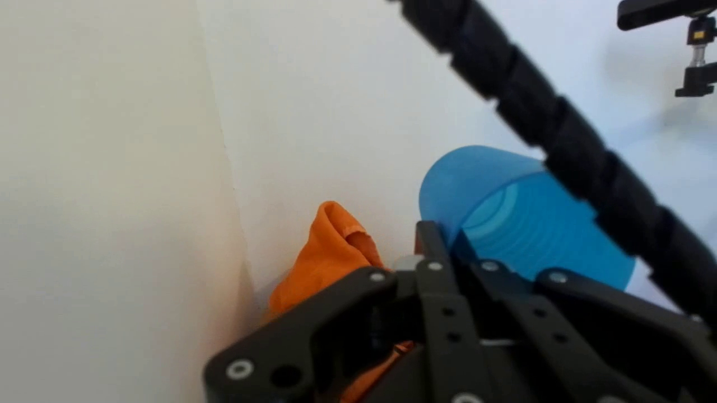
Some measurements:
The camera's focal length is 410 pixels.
Q1. What is the distance between the camera and the spot at [165, 375] in mm?
A1. 428

Q2. What is the distance between the camera and the spot at [333, 137] in mm?
A2. 690

Q3. What is the distance between the camera and the spot at [391, 204] in mm?
A3. 732

Q4. What is the distance between the camera and the spot at [364, 173] in mm?
A4. 712

Q5. What is the distance between the camera and the spot at [583, 75] in mm?
A5. 689

Q6. What is the distance between the camera and the spot at [433, 76] in mm?
A6. 667

